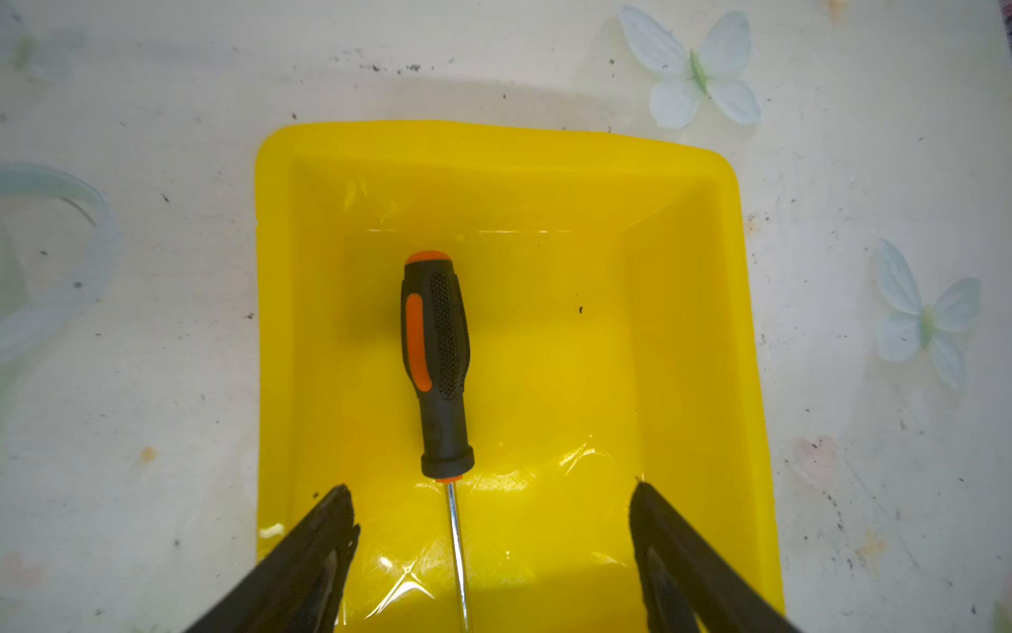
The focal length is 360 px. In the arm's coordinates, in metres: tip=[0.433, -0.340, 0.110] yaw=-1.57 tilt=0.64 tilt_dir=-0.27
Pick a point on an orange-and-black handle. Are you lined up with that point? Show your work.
Orange-and-black handle: at (434, 324)
Spot straight below the gripper: (462, 450)
Error right in the picture ≈ -0.014 m
Error up in the picture ≈ 0.052 m
Picture right, in the arm's axes = (cos(yaw), sin(yaw)) = (cos(-1.57), sin(-1.57)) = (0.001, -1.000)
Picture up, in the arm's axes = (-sin(yaw), cos(yaw)) = (1.000, 0.001)
Move = error right × picture right + error up × picture up = -0.014 × (0.001, -1.000) + 0.052 × (1.000, 0.001) = (0.052, 0.014) m
New position = tip + move = (0.433, -0.340) + (0.052, 0.014) = (0.485, -0.326) m
Length of the move = √(0.052² + 0.014²) = 0.054 m
Lined up (within 0.02 m)? 0.054 ≥ 0.02, so no
